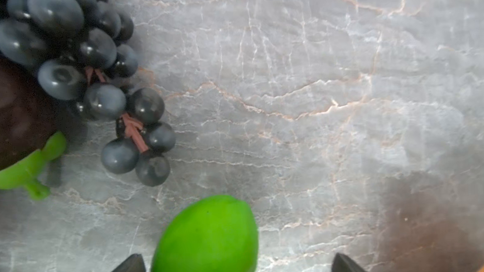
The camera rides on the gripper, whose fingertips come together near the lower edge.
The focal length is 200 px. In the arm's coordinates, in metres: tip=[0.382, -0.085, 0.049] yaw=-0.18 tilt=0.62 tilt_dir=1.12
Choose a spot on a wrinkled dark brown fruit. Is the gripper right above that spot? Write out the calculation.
Wrinkled dark brown fruit: at (0, 106)
Spot straight below the gripper: (224, 236)
Offset right in the image ≈ -0.100 m
Offset up in the image ≈ 0.065 m
Image right, in the arm's axes = (cos(yaw), sin(yaw)) = (cos(-0.18), sin(-0.18)) = (0.984, -0.179)
Image up, in the arm's axes = (-sin(yaw), cos(yaw)) = (0.179, 0.984)
Move = offset right × image right + offset up × image up = -0.100 × (0.984, -0.179) + 0.065 × (0.179, 0.984) = (-0.087, 0.082) m
New position = tip + move = (0.382, -0.085) + (-0.087, 0.082) = (0.295, -0.003) m
Distance to move = √((-0.087)² + 0.082²) = 0.120 m
Lined up (within 0.02 m)? 0.120 ≥ 0.02, so no
